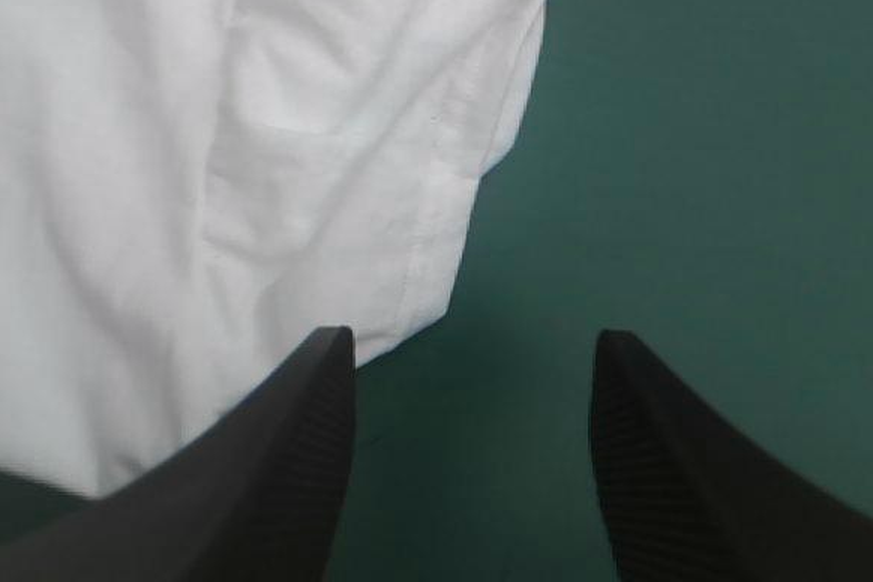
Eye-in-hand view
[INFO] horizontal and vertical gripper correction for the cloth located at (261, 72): 6.7 cm to the left, 2.3 cm up.
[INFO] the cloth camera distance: 23.9 cm.
